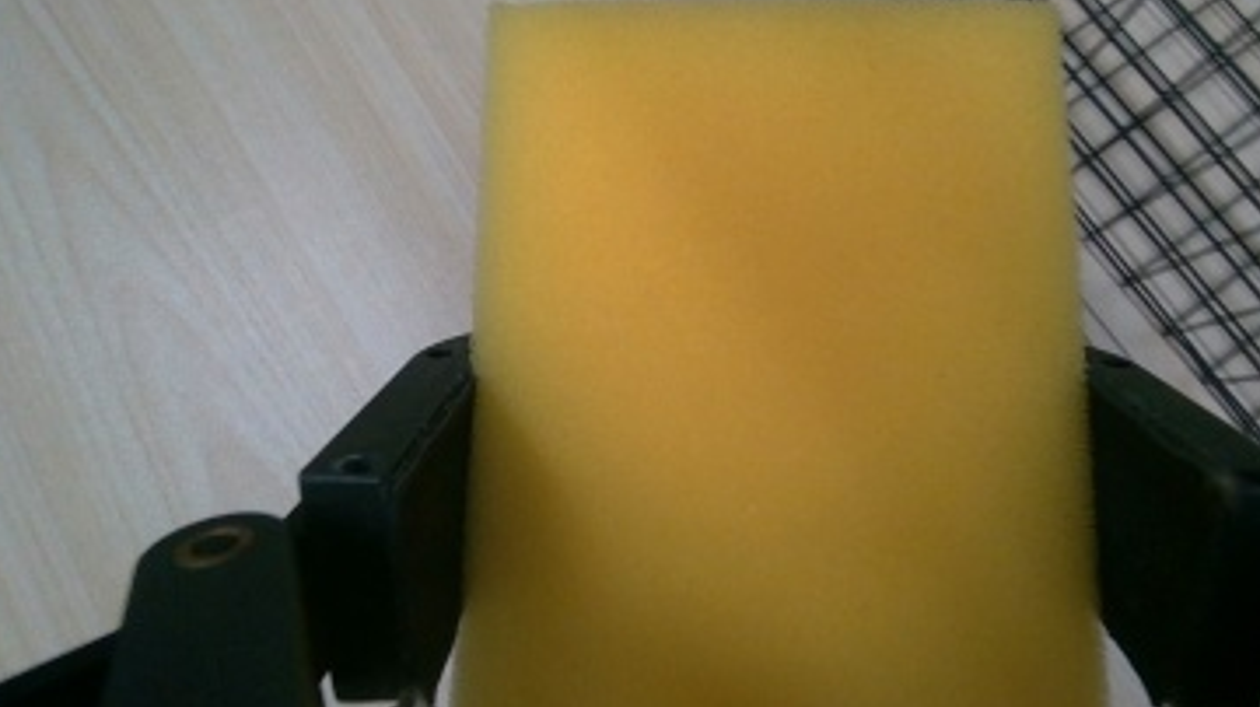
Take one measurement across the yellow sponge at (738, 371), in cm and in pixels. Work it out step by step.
Real span ≈ 6.6 cm
Endpoints: (477, 371), (1079, 371)
Span in the image = 1079 - 477 = 602 px
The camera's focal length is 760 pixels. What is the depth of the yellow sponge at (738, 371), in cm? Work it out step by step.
Depth = focal length × real span / span in the image = 760 × 6.6 / 602 = 8.3 cm
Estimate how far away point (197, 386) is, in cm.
16.7
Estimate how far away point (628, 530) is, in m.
0.078
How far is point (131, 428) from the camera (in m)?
0.166
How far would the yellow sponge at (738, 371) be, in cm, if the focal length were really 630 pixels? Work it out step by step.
Depth = focal length × real span / span in the image = 630 × 6.6 / 602 = 6.9 cm
